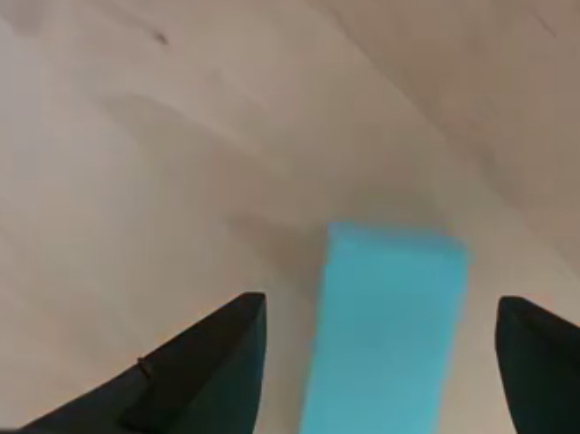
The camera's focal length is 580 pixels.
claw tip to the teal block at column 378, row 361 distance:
2.1 cm.
